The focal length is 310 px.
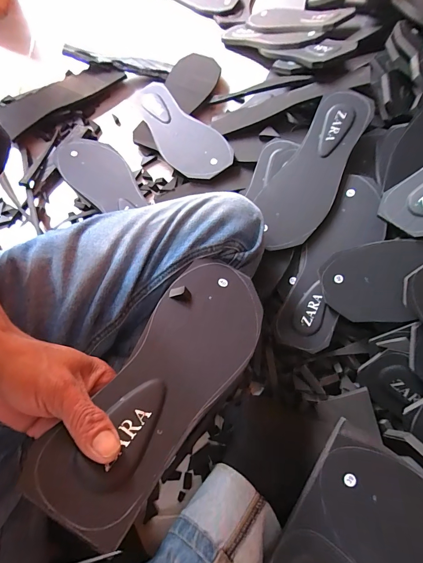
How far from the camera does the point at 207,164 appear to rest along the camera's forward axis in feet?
1.74

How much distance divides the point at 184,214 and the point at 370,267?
0.24 m

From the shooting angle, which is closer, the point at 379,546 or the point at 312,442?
the point at 379,546

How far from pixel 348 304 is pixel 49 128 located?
0.63 m

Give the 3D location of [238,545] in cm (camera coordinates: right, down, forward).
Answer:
(2.6, 25.0, 29.5)

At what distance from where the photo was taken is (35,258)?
1.186 feet

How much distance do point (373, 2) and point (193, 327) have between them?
0.65 m

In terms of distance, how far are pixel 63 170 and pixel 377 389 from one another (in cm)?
59.3

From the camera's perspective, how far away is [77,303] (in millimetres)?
342

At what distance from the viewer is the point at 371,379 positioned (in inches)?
15.30

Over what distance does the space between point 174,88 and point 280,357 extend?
0.56 m

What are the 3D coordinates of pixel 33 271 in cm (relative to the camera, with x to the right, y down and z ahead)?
(-20.3, -1.2, 35.4)

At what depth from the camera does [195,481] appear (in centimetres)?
39.9

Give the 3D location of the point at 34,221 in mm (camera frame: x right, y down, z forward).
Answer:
(-295, -99, 518)

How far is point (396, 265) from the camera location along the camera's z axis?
1.210 feet

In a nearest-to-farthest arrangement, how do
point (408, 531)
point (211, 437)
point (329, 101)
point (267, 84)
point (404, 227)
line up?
point (408, 531) < point (404, 227) < point (211, 437) < point (329, 101) < point (267, 84)

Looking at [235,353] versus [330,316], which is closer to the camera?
[235,353]

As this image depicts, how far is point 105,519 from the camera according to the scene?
180 mm

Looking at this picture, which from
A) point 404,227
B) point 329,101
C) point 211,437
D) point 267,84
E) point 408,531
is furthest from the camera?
point 267,84

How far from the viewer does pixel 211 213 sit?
0.36m

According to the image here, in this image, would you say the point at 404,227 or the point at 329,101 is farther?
the point at 329,101

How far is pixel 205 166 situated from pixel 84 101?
1.028 feet

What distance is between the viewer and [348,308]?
0.40m
